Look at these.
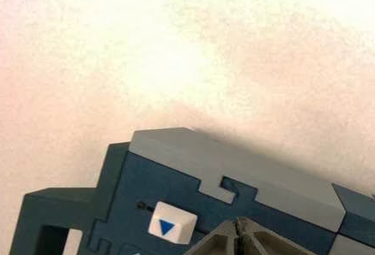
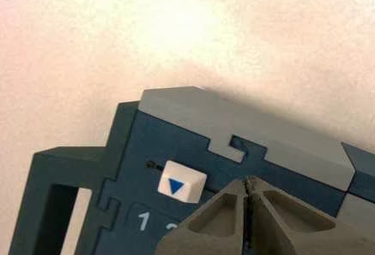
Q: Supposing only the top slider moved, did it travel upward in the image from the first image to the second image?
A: yes
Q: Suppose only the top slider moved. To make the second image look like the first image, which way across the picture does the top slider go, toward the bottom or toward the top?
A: toward the bottom
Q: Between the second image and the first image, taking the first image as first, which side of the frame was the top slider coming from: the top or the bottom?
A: the bottom
